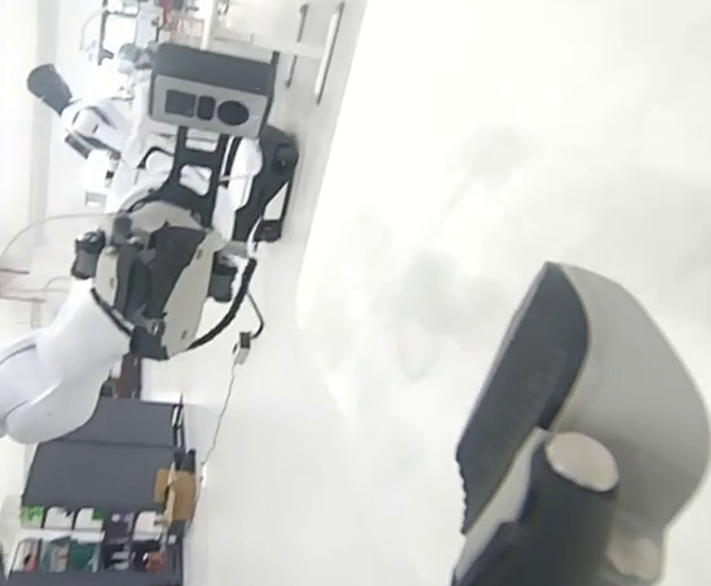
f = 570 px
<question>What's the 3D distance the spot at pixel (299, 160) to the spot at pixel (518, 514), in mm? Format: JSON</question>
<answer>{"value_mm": 3181}</answer>
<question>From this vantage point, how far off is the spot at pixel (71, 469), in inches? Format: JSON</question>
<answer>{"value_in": 185.4}</answer>
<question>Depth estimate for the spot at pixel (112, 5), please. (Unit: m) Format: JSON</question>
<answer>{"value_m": 6.060}</answer>
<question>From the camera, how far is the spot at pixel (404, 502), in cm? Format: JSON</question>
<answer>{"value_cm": 44.1}</answer>
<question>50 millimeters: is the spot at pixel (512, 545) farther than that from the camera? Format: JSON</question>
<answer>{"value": true}</answer>
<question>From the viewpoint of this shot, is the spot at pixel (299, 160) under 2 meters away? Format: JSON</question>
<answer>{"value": false}</answer>
